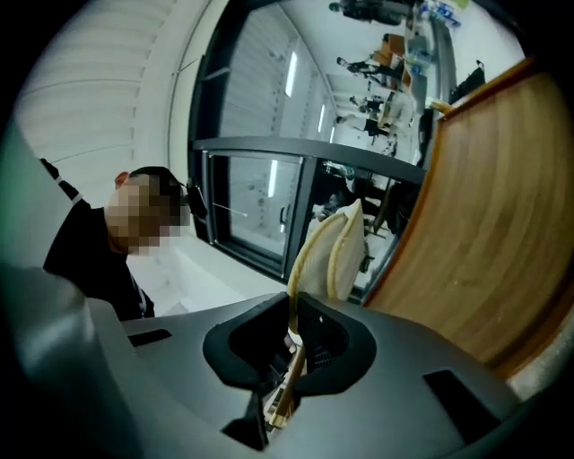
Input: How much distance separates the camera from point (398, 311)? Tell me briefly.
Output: From the viewpoint of this photo, point (398, 311) is 19.9 centimeters away.
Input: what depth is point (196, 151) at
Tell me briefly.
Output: Along the camera's viewing axis, point (196, 151) is 89.9 centimeters out.
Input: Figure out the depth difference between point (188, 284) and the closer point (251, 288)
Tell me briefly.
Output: Relative to point (251, 288), point (188, 284) is further back by 48.1 centimeters.
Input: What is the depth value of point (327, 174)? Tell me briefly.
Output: Point (327, 174) appears at a camera distance of 72.7 centimeters.
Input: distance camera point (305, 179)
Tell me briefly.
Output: The distance between the lens and point (305, 179) is 67.2 centimeters.
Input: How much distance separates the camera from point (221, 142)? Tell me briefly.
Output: The estimated depth of point (221, 142) from the camera is 74.9 centimeters.
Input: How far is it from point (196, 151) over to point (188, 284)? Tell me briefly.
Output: The direct distance between point (196, 151) and point (188, 284) works out to 153.0 centimeters.
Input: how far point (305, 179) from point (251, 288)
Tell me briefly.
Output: The actual distance between point (305, 179) and point (251, 288) is close to 80.6 centimeters.
